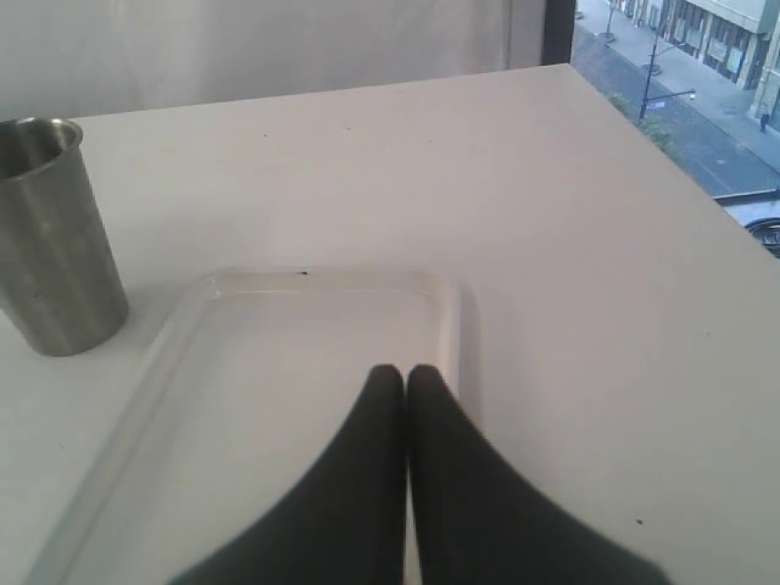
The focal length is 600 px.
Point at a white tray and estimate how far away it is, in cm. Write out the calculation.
Position in the image: (258, 362)
Edge pixels: (70, 506), (422, 273)
Span in pixels = sqrt((422 - 70)^2 + (506 - 273)^2) = 422 px
Actual span: about 24.4 cm
Distance = focal length * actual span / span in pixels = 600 * 24.4 / 422 = 34.7 cm
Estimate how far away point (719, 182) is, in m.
1.916
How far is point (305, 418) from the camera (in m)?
0.327
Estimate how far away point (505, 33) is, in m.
0.796
